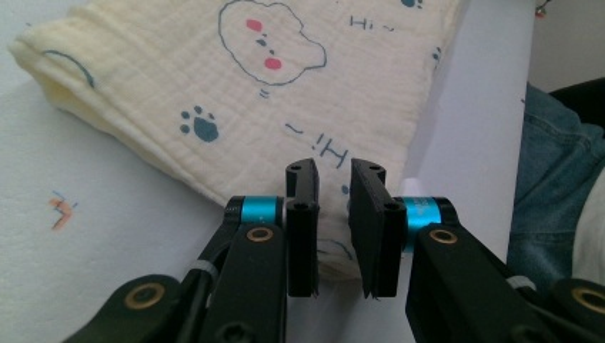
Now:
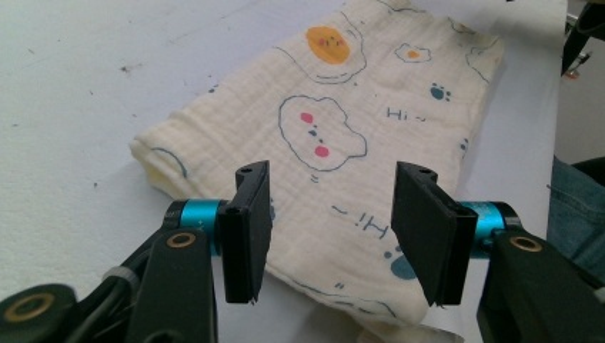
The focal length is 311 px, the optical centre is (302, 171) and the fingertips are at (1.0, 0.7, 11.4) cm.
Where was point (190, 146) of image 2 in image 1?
[98, 49]
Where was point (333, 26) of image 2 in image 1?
out of view
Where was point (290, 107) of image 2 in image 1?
[233, 13]
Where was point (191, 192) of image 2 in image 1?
[104, 106]
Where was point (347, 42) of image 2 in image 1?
out of view
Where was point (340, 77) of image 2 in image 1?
out of view
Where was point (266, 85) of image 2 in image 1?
out of view
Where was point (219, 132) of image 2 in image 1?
[138, 33]
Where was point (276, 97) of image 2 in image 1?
[214, 0]
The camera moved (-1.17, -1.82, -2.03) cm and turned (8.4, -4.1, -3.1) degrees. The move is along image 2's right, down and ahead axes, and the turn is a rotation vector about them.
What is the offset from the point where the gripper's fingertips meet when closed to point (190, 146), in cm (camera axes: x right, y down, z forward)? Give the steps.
Match in image 1: (98, 49)
Lens distortion: small
Without the rotation = (98, 49) rotated by (-8.4, 4.1, 3.1) degrees = (142, 94)
Shift in y = 94 − 146 = -52 px
Pixels from centre = 94 − 171 = -77 px
Depth = (focal length × move down − pixels from centre × move ahead) / shift = (311 × (-1.82) − (-77) × (-2.03)) / (-52) = (-566.02 − 156.31) / (-52) = -722.33 / (-52) = 13.9 cm
Right of the camera = (x − centre x) × depth / focal length = (190 − 302) × 13.9 / 311 = -5.0 cm
Down from the camera = (y − centre y) × depth / focal length = (146 − 171) × 13.9 / 311 = -1.1 cm
From the fingertips = (right, down, depth) − fingertips = (-5.0, -1.1, 13.9) − (1.0, 0.7, 11.4) = (-6.0, -1.8, 2.5) cm
If I closed now, would that point be between the fingertips? no
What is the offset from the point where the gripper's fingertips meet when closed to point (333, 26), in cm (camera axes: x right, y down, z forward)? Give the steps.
Match in image 1: out of view, so can't triangulate
Depth ≈ 23.3 cm
Right of the camera = (x − centre x) × depth / focal length = (333 − 302) × 23.3 / 311 = 2.3 cm
Down from the camera = (y − centre y) × depth / focal length = (26 − 171) × 23.3 / 311 = -10.9 cm
From the fingertips = (right, down, depth) − fingertips = (2.3, -10.9, 23.3) − (1.0, 0.7, 11.4) = (1.3, -11.6, 11.9) cm
If I closed now, would that point be between the fingertips? no
